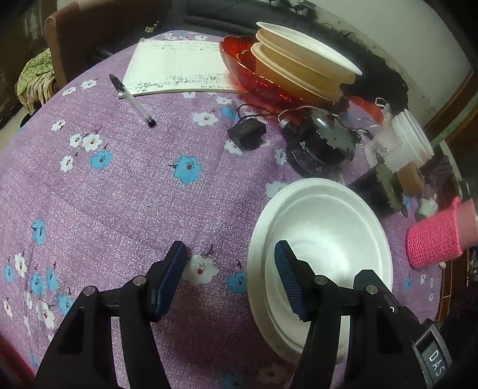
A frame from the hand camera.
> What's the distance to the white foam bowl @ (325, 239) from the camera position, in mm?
About 142 mm.
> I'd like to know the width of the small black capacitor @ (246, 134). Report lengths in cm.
Best guess: 4 cm.
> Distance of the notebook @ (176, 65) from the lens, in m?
Somewhere near 0.21 m.
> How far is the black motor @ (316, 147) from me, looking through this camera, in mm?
I'd estimate 149 mm.
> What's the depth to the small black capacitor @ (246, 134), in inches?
The camera is 7 in from the small black capacitor @ (246, 134).
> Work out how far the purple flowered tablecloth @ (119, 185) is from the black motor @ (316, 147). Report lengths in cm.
Roughly 17 cm.
